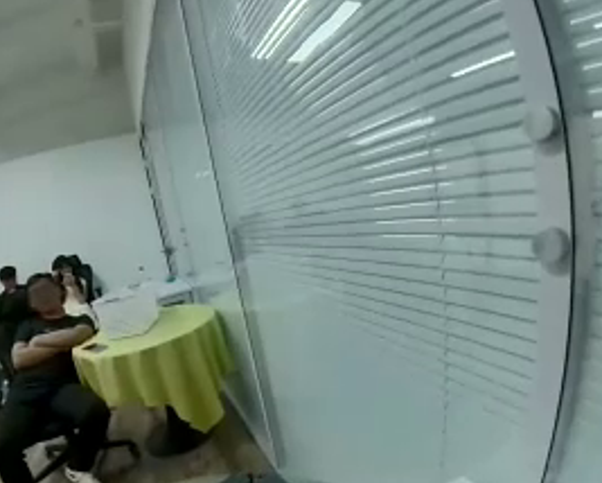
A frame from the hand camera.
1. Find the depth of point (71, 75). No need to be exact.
11 ft
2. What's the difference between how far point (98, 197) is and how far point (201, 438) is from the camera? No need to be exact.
6 ft
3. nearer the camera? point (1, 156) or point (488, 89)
Point (488, 89)
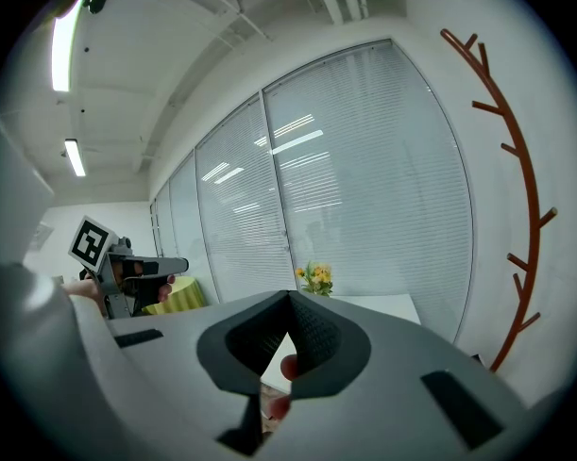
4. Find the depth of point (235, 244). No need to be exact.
4 ft
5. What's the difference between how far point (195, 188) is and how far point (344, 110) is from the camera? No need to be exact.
3 ft
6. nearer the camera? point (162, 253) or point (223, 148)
Point (223, 148)
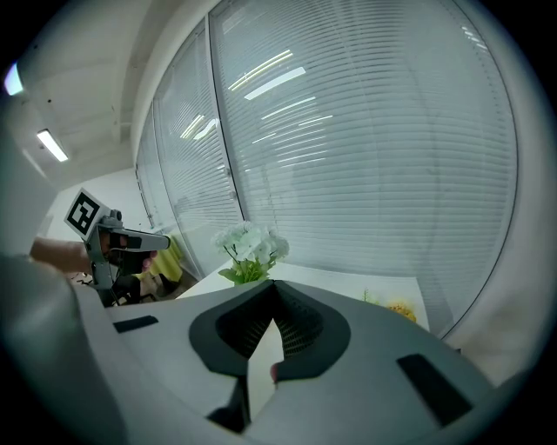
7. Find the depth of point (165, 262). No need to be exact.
4 ft
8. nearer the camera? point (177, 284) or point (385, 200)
Point (385, 200)
